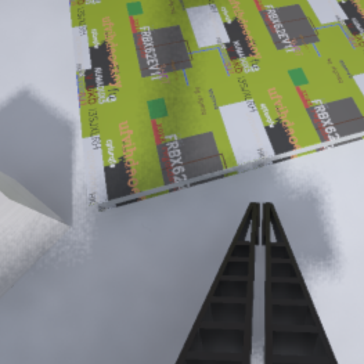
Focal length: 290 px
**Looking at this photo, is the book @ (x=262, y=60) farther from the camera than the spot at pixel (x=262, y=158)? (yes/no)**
yes

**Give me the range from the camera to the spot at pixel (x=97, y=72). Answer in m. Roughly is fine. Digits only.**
0.17

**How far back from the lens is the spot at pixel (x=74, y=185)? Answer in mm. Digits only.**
158

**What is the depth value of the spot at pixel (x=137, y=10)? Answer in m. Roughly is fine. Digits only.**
0.18

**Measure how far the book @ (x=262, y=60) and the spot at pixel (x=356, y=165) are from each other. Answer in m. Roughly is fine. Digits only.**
0.08

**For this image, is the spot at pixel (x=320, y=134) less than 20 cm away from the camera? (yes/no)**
yes

